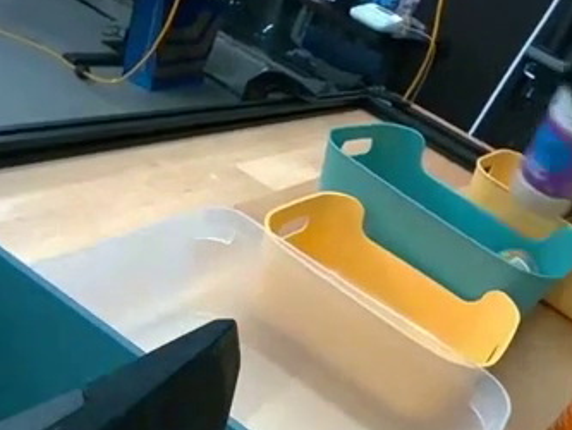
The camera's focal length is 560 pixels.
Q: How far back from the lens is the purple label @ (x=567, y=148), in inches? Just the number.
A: 13.2
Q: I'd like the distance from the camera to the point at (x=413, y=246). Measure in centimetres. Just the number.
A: 38.1
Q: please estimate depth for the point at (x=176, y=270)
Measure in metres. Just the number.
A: 0.318
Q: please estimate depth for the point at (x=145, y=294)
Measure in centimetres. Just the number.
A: 31.5
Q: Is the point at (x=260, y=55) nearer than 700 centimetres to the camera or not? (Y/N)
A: Y
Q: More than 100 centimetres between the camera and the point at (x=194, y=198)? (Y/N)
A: N
